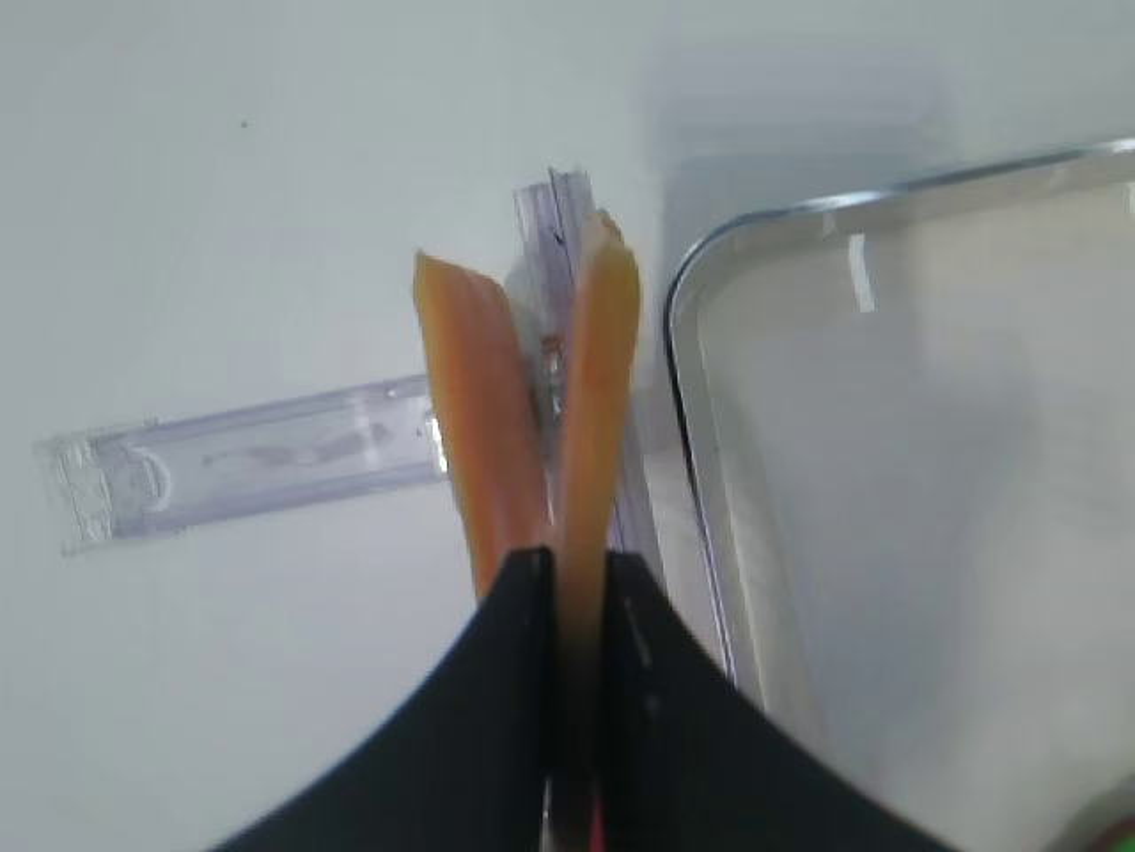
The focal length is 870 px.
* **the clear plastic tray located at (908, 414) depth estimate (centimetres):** 26
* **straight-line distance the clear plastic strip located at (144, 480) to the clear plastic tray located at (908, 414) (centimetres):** 24
